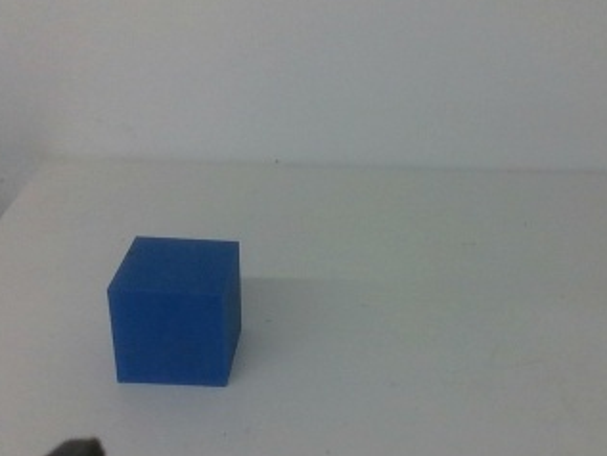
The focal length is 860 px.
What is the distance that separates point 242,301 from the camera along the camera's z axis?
0.485 meters

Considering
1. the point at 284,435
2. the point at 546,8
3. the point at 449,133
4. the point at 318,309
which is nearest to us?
the point at 284,435

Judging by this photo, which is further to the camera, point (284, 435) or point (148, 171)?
point (148, 171)

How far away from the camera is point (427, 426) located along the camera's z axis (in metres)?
0.385

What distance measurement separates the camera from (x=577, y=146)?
63.4 centimetres

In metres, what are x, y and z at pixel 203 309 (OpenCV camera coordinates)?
(-0.044, 0.036, 0.389)

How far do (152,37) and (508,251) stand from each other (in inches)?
11.44

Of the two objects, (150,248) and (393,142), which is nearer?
(150,248)

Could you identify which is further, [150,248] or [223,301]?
[150,248]

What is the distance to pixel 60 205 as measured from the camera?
60.2 cm

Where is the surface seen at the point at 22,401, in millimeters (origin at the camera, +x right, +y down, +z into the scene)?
(-130, 81, 410)

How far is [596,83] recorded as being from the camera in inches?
24.12

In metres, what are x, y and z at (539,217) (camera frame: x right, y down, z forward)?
(0.159, -0.007, 0.576)

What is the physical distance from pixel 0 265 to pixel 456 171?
32.4 centimetres

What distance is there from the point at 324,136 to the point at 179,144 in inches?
4.29

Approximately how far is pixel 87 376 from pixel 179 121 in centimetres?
26.9

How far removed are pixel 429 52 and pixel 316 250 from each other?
174mm

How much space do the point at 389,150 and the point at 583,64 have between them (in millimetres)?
150

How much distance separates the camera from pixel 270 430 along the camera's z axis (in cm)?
38.6

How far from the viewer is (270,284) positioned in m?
0.503

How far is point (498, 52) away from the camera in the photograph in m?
0.609

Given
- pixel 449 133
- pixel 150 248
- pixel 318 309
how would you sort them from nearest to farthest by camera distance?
pixel 150 248
pixel 318 309
pixel 449 133

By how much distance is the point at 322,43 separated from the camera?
61.6cm
